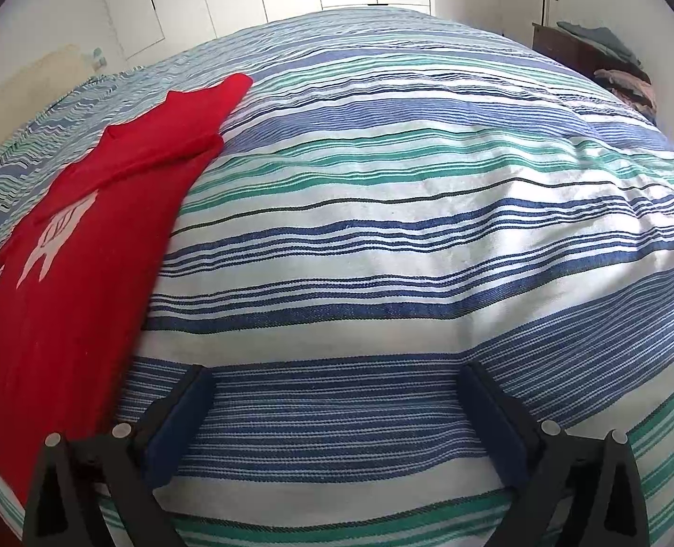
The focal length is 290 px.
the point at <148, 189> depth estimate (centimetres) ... 17
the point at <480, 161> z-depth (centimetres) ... 14
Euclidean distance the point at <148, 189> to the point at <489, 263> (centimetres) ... 22
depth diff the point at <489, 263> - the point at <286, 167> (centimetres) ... -5
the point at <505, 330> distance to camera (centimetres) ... 9
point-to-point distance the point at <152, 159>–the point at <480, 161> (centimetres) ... 26
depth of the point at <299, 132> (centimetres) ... 18
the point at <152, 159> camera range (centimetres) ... 21
